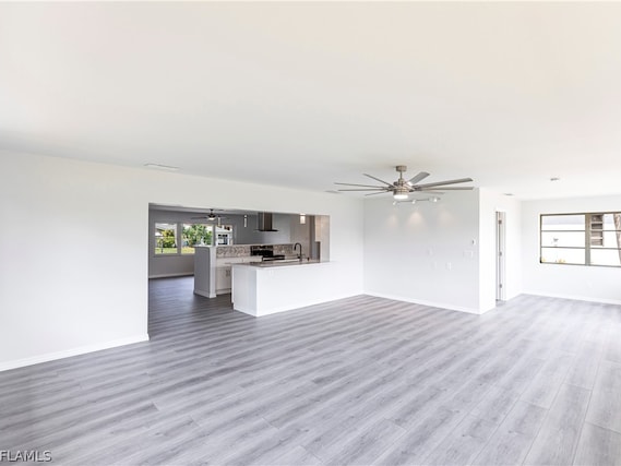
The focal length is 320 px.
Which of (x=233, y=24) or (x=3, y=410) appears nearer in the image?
(x=233, y=24)

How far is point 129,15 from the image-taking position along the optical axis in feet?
4.55

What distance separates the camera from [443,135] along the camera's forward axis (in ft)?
9.61

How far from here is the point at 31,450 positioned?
235 cm

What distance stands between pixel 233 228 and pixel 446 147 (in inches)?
427

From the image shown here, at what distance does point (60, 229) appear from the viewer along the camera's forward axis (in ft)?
13.3

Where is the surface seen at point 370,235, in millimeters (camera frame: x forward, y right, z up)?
(7834, 1508, -57)

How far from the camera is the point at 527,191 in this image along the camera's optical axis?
6364 mm

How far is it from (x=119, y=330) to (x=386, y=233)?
550 centimetres

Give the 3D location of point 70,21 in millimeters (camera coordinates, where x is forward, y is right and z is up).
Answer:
(1442, -1050, 929)

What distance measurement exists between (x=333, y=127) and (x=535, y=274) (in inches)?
304

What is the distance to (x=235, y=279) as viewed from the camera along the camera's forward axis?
668 centimetres

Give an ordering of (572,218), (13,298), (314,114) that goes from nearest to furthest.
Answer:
(314,114) < (13,298) < (572,218)

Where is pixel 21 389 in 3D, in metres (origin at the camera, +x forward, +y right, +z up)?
(3.24, -2.83, -1.53)

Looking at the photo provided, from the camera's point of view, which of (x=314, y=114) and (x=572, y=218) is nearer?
(x=314, y=114)

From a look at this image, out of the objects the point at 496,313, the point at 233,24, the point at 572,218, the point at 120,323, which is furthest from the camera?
the point at 572,218

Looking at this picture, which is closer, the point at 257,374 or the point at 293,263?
the point at 257,374

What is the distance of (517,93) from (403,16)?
1.16 metres

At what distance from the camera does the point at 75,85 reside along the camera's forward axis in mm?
2068

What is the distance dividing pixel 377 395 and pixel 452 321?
3069mm

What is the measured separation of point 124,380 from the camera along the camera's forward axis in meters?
3.40

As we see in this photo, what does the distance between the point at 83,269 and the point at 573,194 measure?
9.24m

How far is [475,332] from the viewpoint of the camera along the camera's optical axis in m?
4.86
